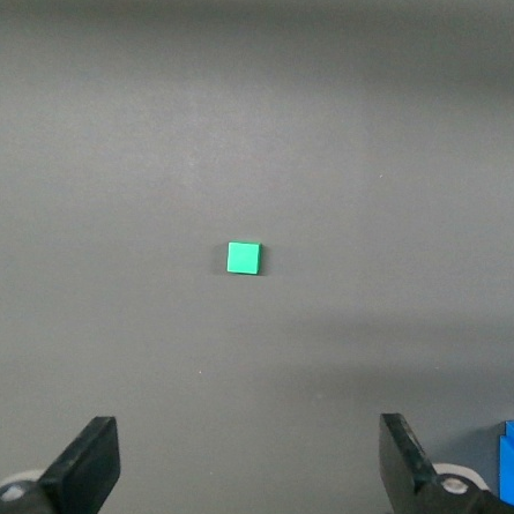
the green cube at pixel (243,261) distance (gripper tips): 381 mm.
